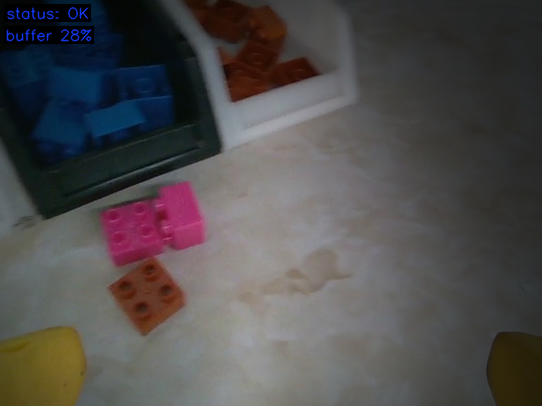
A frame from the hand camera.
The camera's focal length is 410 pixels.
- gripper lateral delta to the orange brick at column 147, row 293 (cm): left by 7.9
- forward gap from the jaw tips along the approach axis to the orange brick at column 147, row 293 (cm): 11.5
